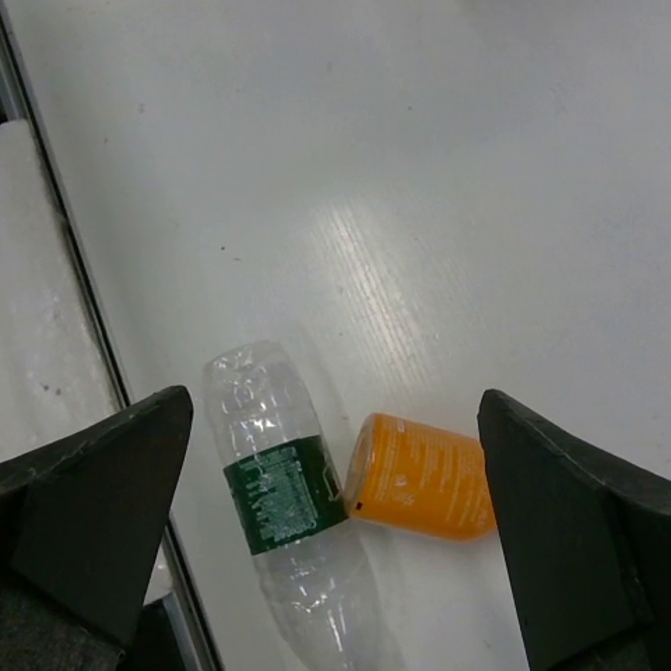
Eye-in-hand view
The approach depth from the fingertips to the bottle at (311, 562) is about 0.7 in.
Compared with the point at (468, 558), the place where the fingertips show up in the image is higher.
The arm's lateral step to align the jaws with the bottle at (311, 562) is 0.7 in to the left.
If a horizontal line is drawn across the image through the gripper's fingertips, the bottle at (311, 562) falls below it.
